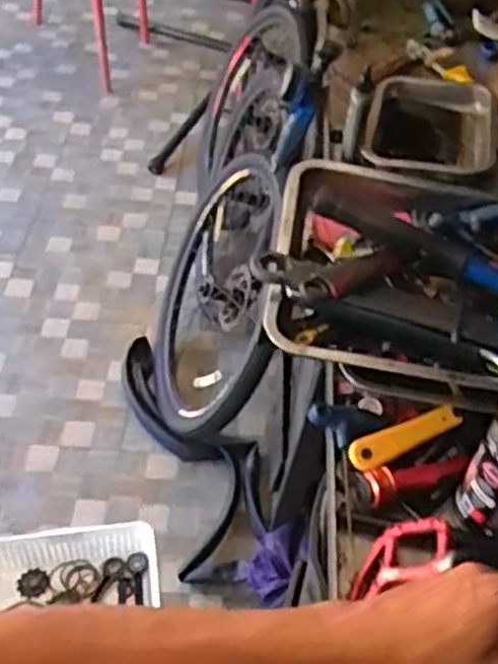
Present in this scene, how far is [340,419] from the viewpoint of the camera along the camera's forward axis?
2.442 feet

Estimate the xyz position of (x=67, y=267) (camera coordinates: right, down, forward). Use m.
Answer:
(-0.514, -0.185, 2.172)

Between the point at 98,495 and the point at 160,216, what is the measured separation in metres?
0.972

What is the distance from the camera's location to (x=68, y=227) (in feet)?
7.518

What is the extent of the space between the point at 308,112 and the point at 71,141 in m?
1.560

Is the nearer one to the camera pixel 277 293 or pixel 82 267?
pixel 277 293

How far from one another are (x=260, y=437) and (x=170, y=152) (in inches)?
47.76

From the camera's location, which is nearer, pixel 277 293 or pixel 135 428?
pixel 277 293

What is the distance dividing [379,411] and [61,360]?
1.306 m

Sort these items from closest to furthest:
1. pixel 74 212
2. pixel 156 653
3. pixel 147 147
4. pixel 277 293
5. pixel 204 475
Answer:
1. pixel 156 653
2. pixel 277 293
3. pixel 204 475
4. pixel 74 212
5. pixel 147 147

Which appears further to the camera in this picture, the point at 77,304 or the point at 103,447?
the point at 77,304

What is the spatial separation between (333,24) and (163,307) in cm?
88.8

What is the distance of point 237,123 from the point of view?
7.085 ft

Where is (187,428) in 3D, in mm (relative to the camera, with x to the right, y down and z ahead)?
(-131, 205, 1618)

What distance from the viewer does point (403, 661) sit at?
42.3 cm

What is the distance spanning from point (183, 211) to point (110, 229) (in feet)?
0.868

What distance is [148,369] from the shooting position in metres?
1.913

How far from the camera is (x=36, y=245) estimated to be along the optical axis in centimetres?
222.5

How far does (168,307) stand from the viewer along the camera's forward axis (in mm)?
1996

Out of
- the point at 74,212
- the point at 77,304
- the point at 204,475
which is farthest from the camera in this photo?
the point at 74,212

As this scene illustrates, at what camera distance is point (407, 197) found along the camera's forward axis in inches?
35.41

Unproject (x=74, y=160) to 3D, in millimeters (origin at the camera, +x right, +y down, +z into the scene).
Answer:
(-591, -584, 2601)

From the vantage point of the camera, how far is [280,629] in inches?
17.09
